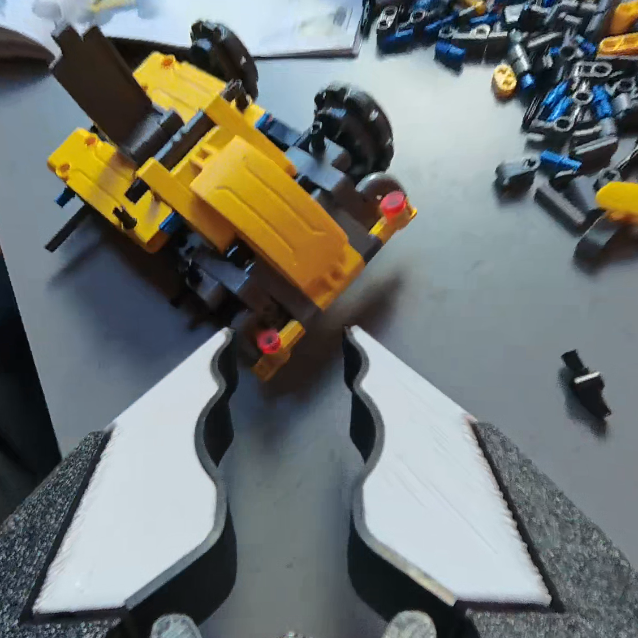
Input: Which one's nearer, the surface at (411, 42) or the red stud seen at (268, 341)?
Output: The red stud seen at (268, 341).
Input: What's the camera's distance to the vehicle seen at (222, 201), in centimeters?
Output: About 15.3 centimeters.
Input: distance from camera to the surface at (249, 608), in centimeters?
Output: About 13.5 centimeters.
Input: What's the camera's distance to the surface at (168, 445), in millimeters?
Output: About 85 millimeters.
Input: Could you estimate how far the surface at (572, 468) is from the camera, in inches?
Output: About 5.7 inches.
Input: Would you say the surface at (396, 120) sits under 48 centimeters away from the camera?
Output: Yes.
